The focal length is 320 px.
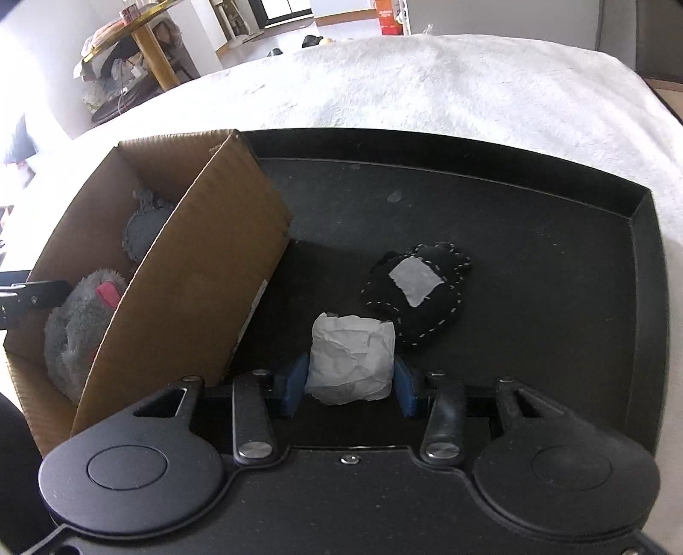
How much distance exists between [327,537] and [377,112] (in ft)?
1.108

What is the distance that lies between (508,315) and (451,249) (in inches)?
2.04

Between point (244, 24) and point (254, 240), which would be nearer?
point (254, 240)

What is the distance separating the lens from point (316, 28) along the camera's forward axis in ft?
5.996

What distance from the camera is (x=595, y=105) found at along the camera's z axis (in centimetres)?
23.7

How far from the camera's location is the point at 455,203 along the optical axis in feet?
0.656

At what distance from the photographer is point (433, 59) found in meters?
0.342

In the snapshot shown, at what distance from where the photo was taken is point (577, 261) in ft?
0.522

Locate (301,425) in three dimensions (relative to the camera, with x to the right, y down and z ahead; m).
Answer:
(-0.025, 0.075, 0.155)

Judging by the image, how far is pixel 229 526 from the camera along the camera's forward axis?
0.039 m

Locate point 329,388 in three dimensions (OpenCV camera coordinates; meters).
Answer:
(-0.008, 0.044, 0.128)

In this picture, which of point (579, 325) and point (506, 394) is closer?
point (506, 394)

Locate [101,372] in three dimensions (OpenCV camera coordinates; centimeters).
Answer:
(-9.9, 3.6, 9.6)

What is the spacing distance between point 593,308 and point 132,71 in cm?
168.1

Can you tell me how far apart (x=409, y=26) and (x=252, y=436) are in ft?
4.697

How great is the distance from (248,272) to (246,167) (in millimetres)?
56

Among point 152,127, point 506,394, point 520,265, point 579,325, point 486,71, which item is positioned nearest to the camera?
point 506,394

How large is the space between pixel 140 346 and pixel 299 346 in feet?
0.292

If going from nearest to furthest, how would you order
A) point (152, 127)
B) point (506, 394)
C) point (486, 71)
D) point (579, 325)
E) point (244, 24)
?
point (506, 394) < point (579, 325) < point (486, 71) < point (152, 127) < point (244, 24)

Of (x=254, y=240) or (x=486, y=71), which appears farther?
(x=486, y=71)

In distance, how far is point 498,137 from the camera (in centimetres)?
23.9

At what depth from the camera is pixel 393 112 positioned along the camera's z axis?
28.8 centimetres

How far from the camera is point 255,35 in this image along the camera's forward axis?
210.7cm
